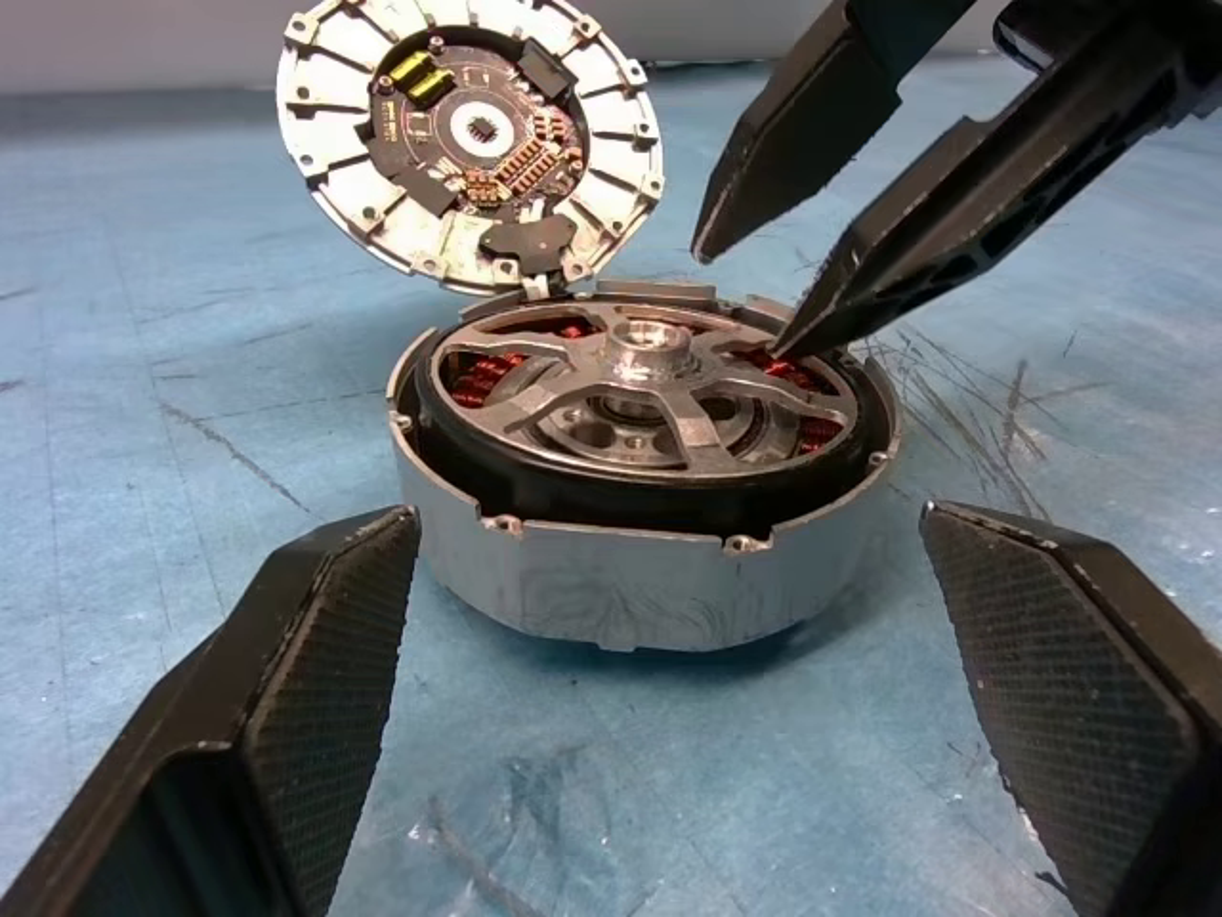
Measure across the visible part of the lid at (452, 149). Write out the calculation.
Real size ≈ 8.9 cm
Edge pixels: (289, 149), (661, 149)
Apparent size = 661 − 289 = 372 px
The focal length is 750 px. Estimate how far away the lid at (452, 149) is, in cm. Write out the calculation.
Distance = focal length × real size ÷ apparent size = 750 × 8.9 ÷ 372 = 17.9 cm
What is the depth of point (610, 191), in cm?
18.6
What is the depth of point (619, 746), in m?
0.118
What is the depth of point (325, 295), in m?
0.247
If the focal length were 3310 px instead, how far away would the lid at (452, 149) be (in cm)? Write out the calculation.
Distance = focal length × real size ÷ apparent size = 3310 × 8.9 ÷ 372 = 79.2 cm
